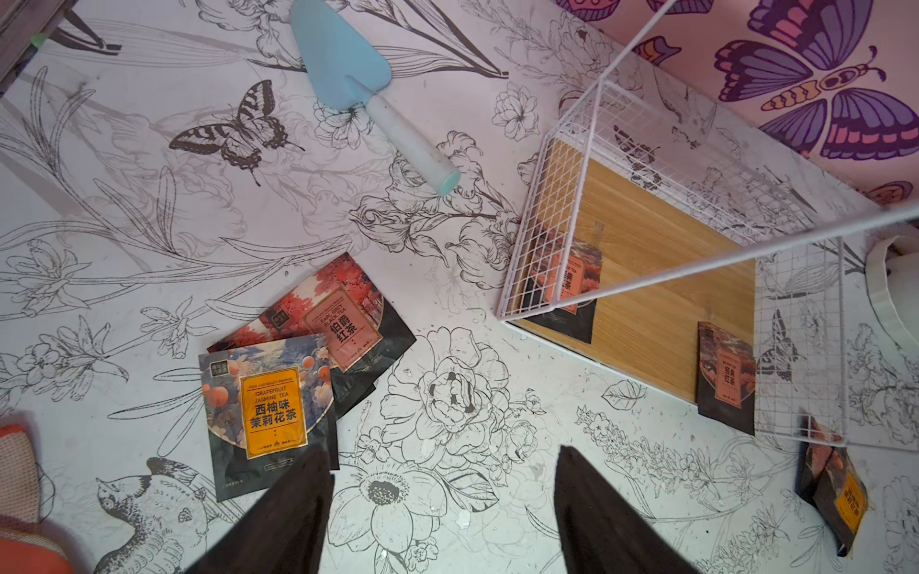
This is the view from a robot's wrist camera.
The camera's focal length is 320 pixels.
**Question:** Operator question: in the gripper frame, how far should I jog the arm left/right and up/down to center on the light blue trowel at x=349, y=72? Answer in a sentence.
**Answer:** Move the gripper 8.5 cm left and 11.4 cm up.

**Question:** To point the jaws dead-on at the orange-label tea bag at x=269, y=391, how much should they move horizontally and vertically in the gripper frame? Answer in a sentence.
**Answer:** It's 11.9 cm left and 7.4 cm down.

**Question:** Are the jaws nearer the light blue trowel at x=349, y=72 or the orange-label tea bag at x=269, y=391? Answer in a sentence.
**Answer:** Pretty sure it's the orange-label tea bag.

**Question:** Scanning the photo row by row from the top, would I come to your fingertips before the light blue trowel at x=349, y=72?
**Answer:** No.

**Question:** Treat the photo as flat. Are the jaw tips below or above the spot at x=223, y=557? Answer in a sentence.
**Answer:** In the photo, the jaw tips are above the spot at x=223, y=557.

